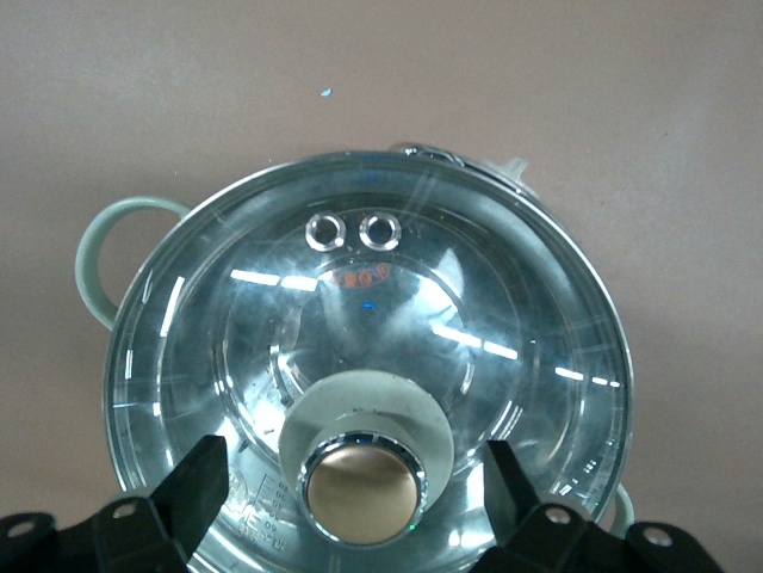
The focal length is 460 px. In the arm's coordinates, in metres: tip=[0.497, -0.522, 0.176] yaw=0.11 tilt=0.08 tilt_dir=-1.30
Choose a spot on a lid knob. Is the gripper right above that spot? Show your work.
Lid knob: pixel (364, 482)
Spot straight below the gripper: (356, 466)
Error right in the picture: about 0.003 m
Error up in the picture: about 0.003 m
Picture right, in the arm's axes = (cos(yaw), sin(yaw)) = (cos(0.11), sin(0.11)) = (0.994, 0.110)
Picture up, in the arm's axes = (-sin(yaw), cos(yaw)) = (-0.110, 0.994)
Move = error right * picture right + error up * picture up = 0.003 * (0.994, 0.110) + 0.003 * (-0.110, 0.994) = (0.003, 0.003) m
Goal = tip + move = (0.497, -0.522) + (0.003, 0.003) = (0.500, -0.519) m
Distance to move = sqrt(0.003^2 + 0.003^2) = 0.004 m
Lined up (within 0.02 m)? 0.004 < 0.02, so yes
